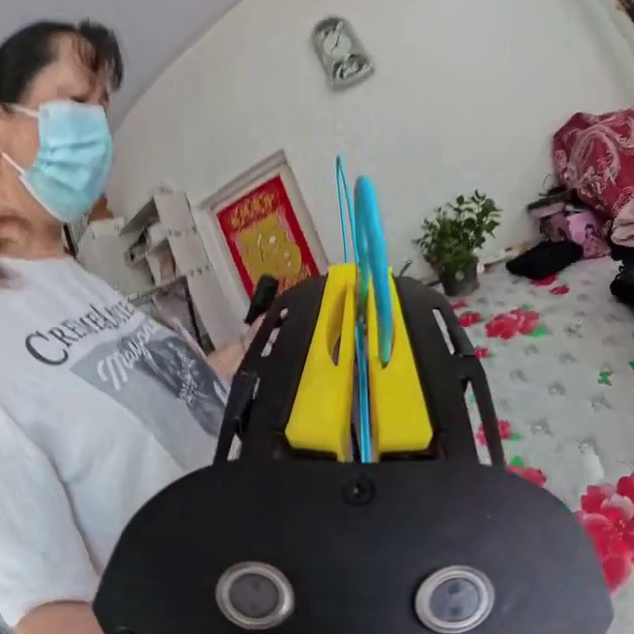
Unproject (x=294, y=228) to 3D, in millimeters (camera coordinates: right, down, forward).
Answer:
(-160, -591, 1831)

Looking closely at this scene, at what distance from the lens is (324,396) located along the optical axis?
0.07m

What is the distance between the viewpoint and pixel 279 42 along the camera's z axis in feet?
3.90

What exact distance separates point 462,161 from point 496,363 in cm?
108.8

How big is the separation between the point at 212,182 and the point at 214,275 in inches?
28.02

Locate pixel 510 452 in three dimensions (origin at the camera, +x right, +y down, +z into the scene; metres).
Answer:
(0.354, 0.275, 0.430)

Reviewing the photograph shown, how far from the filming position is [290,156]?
1.52 meters

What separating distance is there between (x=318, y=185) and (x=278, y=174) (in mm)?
342

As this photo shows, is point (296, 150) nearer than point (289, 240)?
Yes

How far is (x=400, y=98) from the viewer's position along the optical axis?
3.730ft

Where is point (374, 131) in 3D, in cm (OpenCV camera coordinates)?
(29.5, -98.5, 127.5)

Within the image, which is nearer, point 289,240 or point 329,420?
point 329,420

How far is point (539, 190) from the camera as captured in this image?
1073 millimetres

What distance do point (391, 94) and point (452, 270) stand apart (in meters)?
1.01

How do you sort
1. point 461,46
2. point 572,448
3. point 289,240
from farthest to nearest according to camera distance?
point 289,240, point 461,46, point 572,448

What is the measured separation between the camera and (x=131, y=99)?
5.622 feet

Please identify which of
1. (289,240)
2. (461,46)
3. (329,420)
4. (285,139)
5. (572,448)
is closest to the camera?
(329,420)

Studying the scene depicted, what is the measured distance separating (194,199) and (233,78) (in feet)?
3.02

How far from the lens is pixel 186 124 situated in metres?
1.68

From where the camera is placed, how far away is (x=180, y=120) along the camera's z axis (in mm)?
1677

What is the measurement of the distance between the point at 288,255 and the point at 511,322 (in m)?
1.50

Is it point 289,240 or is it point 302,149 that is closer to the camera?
point 302,149

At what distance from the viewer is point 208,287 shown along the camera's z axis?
2.09 metres
